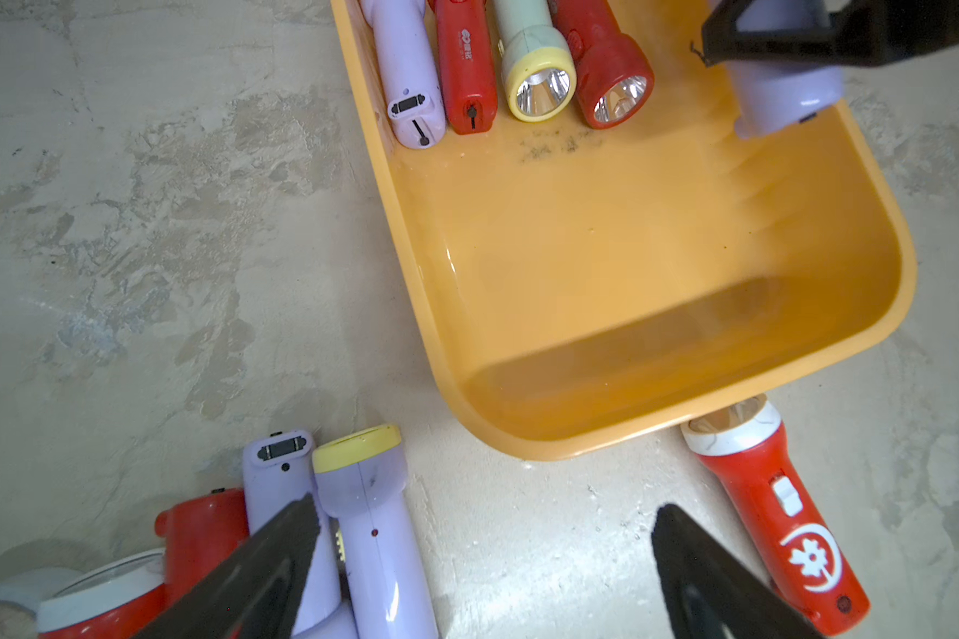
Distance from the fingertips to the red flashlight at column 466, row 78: 9.2 inches.
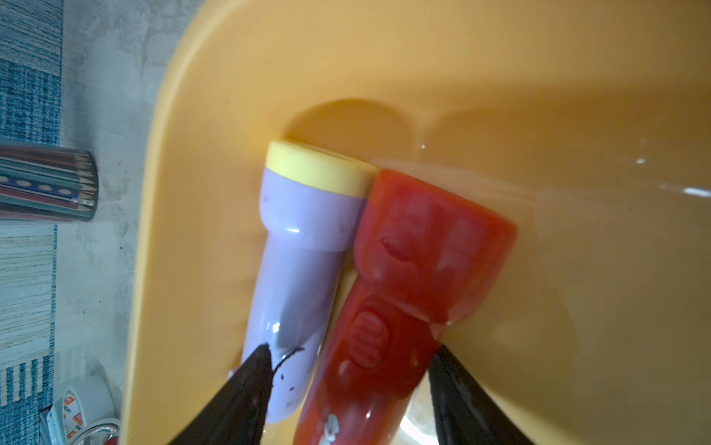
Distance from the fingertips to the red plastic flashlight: 2.2 inches.
